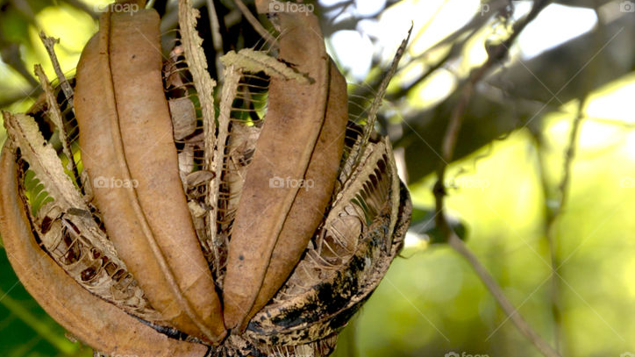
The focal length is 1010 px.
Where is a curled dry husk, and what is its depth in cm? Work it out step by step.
Location: (201, 207)
Endpoints: (42, 99), (353, 315)
Apparent size = sqrt((353 - 42)^2 + (315 - 99)^2) = 379 px
Real size: about 6.1 cm
Distance = focal length * real size / apparent size = 1010 * 6.1 / 379 = 16.3 cm
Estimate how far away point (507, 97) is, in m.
0.280
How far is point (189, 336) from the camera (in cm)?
16.4
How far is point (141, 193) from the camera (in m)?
0.153
